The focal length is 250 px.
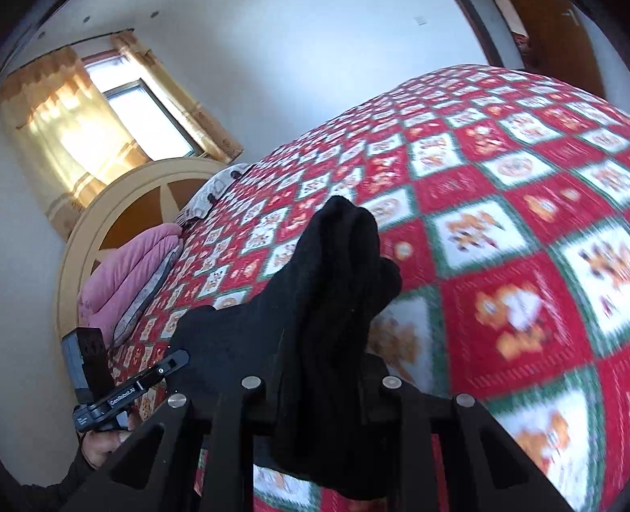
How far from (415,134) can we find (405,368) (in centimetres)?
44.3

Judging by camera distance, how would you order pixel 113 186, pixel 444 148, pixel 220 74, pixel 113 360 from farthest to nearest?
pixel 220 74
pixel 113 186
pixel 113 360
pixel 444 148

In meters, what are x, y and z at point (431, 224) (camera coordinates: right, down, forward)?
(0.117, -0.033, 0.230)

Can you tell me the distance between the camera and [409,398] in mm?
64

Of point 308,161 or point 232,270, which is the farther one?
point 308,161

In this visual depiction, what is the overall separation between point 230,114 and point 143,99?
0.96 m

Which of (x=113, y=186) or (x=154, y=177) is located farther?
(x=154, y=177)

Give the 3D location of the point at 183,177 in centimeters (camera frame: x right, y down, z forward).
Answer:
(-87.7, -53.5, 143.3)

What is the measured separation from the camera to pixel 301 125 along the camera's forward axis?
7.020 feet

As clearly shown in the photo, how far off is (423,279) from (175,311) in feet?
1.71

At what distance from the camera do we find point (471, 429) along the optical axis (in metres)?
0.05

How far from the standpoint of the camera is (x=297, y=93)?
6.303 ft

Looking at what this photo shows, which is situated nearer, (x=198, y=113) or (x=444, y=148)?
(x=444, y=148)

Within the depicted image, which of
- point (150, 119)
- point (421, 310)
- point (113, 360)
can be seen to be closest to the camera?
point (421, 310)

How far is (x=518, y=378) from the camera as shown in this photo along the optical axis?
90 mm

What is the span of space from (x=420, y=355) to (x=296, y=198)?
479mm

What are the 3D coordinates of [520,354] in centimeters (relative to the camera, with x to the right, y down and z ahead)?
(12.0, 5.5, 9.8)

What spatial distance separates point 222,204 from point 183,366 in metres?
0.97

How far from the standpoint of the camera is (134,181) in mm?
1111

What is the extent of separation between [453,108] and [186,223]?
127.5cm

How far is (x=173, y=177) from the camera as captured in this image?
136.1 centimetres

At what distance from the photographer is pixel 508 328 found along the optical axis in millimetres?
114

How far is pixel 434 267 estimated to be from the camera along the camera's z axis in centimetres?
19.0
